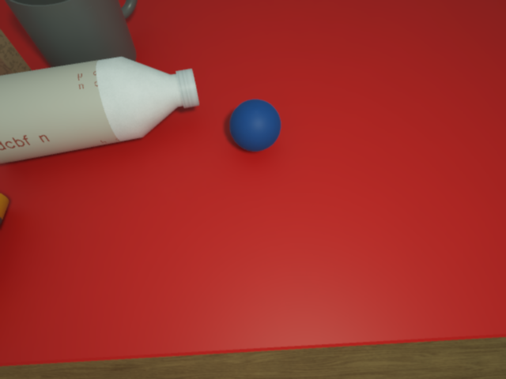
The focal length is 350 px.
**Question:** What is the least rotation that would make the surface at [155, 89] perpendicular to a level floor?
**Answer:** 47°

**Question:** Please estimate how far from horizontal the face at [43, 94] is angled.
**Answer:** 18°

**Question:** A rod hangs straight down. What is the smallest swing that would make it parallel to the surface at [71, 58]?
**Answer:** 1°

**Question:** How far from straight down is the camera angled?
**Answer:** 25°

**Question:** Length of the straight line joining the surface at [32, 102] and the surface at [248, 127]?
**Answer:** 0.154 m

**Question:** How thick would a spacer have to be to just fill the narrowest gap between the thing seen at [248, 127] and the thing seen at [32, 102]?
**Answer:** 0.028 m

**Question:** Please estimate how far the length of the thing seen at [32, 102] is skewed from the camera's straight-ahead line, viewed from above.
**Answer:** 74°

